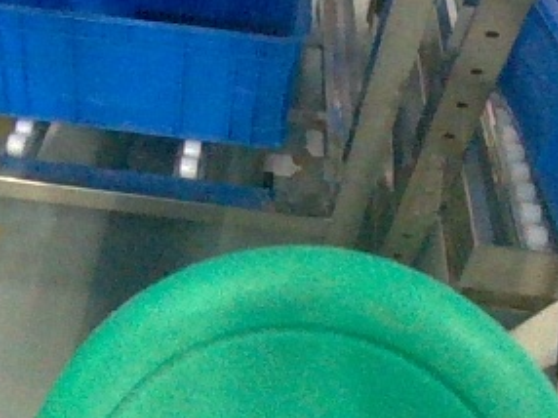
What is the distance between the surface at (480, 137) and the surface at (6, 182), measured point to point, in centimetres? 61 centimetres
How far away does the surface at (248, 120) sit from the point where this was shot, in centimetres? 102 centimetres
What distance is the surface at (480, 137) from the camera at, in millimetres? 1020 millimetres
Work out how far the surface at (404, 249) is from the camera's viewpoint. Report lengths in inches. 42 inches
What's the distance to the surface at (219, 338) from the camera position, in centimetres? 7 centimetres
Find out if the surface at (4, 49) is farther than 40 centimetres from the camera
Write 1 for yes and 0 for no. 1
